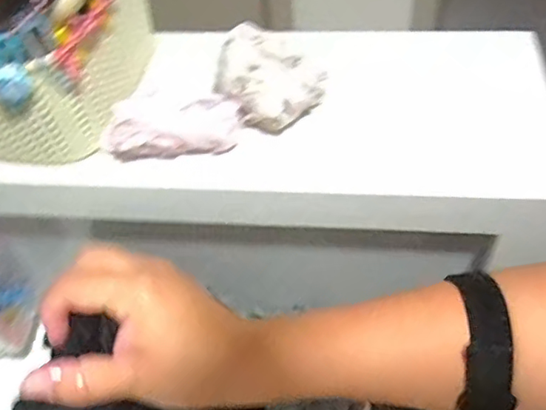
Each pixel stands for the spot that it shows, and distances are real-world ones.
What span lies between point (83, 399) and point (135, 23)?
309 millimetres

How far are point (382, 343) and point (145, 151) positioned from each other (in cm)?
22.5

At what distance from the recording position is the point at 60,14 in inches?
13.66

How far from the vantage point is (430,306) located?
0.30 meters

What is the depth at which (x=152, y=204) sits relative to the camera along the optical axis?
442mm

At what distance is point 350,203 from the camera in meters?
0.41

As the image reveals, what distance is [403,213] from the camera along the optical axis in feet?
1.34

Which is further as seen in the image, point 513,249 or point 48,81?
point 513,249

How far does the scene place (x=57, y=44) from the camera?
1.163 ft

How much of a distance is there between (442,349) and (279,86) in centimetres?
21.6

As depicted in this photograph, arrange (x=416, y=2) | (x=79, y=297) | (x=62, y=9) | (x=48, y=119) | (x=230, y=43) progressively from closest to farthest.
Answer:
(x=79, y=297)
(x=62, y=9)
(x=48, y=119)
(x=230, y=43)
(x=416, y=2)

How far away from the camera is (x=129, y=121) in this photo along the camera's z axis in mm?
402

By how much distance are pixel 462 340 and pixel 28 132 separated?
316 mm

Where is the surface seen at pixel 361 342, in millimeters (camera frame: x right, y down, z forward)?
(46, 72, 298)

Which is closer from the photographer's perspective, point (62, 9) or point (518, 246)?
point (62, 9)

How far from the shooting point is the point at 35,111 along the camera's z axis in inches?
15.18

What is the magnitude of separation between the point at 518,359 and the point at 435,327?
0.04 meters

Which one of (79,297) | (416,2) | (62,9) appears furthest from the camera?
(416,2)

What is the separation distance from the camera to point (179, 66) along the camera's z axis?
0.51 m

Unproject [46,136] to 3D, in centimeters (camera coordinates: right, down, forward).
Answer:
(-16.3, -4.9, 40.9)

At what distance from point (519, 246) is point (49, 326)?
32.4 cm

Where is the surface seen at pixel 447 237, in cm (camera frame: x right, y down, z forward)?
(13.2, 2.4, 43.2)
